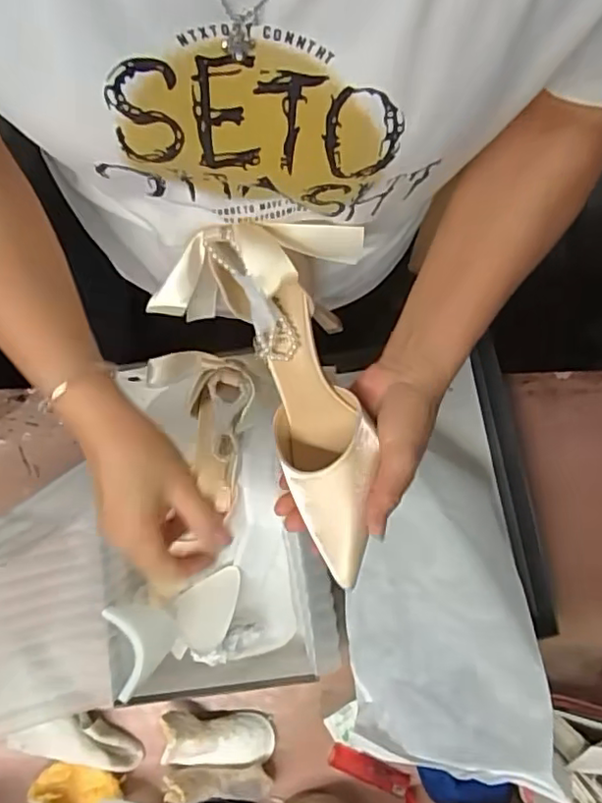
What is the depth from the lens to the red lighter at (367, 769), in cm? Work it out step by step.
Edge pixels: (330, 751), (416, 792)
Actual size across the line of sight ≈ 9.1 cm
Apparent size = √((416 - 330)² + (792 - 751)²) = 95 px
Focal length ≈ 610 px
Depth = focal length × actual size / apparent size = 610 × 9.1 / 95 = 58.4 cm
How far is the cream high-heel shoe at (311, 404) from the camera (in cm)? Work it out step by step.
Edge pixels: (320, 223), (343, 590)
Actual size across the line of sight ≈ 25.7 cm
Apparent size = √((343 - 320)² + (590 - 223)²) = 368 px
Depth = focal length × actual size / apparent size = 610 × 25.7 / 368 = 42.6 cm
